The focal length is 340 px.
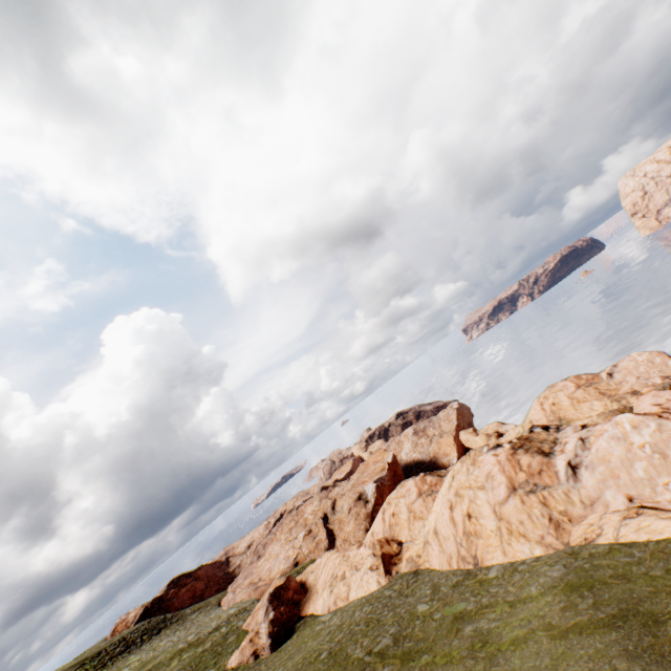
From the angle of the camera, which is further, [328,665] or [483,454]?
[483,454]

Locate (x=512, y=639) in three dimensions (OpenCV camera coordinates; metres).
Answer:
(6.95, 11.94, 13.20)

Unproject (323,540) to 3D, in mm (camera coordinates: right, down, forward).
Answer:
(-1829, 31101, 50906)

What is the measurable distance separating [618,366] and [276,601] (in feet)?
158

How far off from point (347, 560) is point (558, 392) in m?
33.9

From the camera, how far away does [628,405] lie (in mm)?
34500

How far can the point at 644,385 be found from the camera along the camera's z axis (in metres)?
37.9

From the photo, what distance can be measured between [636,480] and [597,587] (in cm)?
817

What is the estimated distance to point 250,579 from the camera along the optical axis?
54375 mm

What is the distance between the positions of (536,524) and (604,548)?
4245 mm

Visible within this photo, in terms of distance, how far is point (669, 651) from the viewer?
880 cm

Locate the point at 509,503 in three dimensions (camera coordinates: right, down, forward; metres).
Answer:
(11.28, 10.94, 21.81)

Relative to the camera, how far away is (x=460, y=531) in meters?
23.5

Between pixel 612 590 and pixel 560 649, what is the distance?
3.70 meters

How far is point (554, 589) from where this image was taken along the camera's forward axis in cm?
1477

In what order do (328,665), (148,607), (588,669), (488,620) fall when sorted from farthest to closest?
(148,607), (328,665), (488,620), (588,669)

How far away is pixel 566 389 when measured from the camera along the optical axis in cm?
4394

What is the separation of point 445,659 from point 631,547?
9820 millimetres

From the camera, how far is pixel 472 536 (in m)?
22.8

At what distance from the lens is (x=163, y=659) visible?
36.8m

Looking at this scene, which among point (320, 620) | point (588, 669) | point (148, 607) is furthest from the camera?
point (148, 607)

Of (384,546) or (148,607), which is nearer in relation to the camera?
(384,546)

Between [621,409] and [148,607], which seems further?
[148,607]
